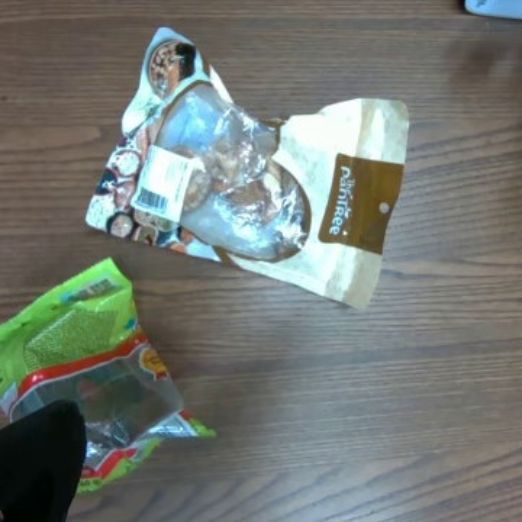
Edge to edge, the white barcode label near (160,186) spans 3.4 cm.
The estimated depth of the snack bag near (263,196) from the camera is 35.6 cm.
